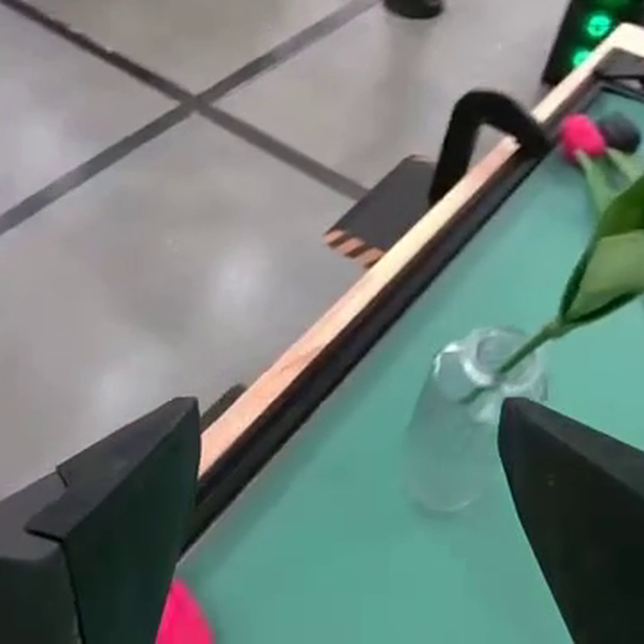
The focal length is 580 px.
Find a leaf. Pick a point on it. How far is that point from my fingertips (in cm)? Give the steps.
Where the fingertips would meet: pixel (358, 428), depth ≈ 11.0 cm
Leaf: pixel (625, 271), depth ≈ 14.9 cm
Ahead = object depth − fingertip depth = 14.9 − 11.0 = 3.9 cm
Right of the fingertips ≈ 7.3 cm
Down from the fingertips ≈ -3.3 cm
Total distance = √(ahead² + right² + down²) = √(3.9² + 7.3² + (-3.3)²) = 8.9 cm
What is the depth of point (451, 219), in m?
0.478
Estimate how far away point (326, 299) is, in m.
1.579
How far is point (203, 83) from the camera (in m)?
2.189
